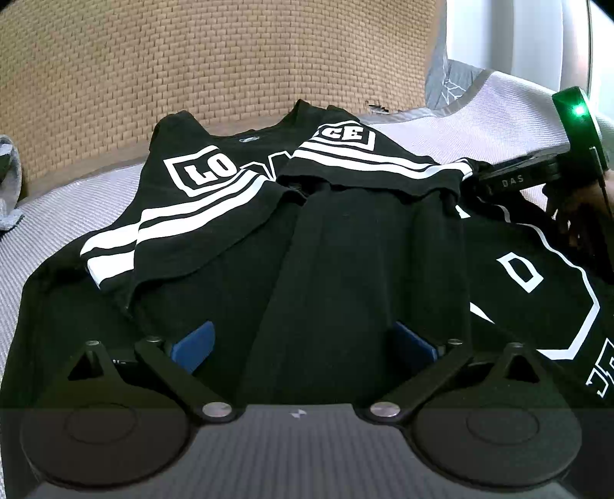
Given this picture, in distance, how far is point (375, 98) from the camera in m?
0.45

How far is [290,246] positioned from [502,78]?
0.60 metres

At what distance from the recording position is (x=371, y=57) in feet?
1.37

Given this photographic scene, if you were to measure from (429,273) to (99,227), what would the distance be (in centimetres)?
26.4

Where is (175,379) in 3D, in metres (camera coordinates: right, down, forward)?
(-0.036, 0.034, 0.070)

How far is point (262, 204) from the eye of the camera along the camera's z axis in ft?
0.69

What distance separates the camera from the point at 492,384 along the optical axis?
59 millimetres

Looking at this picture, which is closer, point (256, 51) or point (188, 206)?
point (188, 206)

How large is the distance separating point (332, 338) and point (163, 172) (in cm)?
22.4

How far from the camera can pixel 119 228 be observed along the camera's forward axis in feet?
0.61

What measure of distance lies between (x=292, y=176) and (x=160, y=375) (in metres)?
0.20

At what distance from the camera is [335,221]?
0.636 ft

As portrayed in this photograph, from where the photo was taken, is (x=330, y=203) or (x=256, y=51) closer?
(x=330, y=203)

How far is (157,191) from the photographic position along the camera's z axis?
0.23 m

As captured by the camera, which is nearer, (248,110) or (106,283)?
(106,283)

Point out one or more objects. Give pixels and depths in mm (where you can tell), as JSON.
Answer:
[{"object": "tan woven backrest", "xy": [230, 65], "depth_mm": 346}, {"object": "white wall", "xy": [514, 34]}, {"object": "grey cloth", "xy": [7, 184]}]

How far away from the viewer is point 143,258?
16.2 centimetres

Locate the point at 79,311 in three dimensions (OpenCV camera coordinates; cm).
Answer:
(-13.2, 3.2, 13.1)
